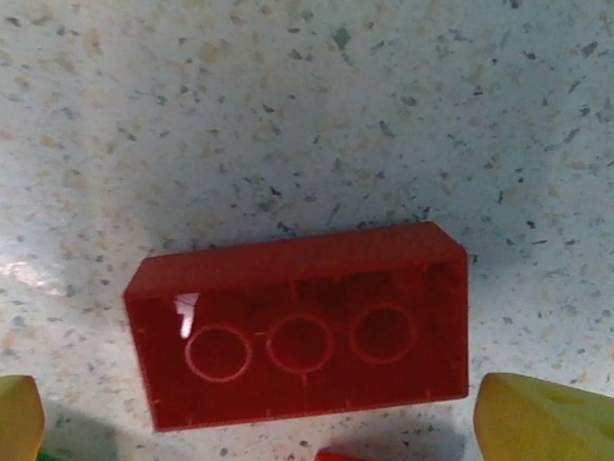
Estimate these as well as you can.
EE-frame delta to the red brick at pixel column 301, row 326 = Right by 0.9 centimeters, up by 1.0 centimeters and forward by 1.0 centimeters.
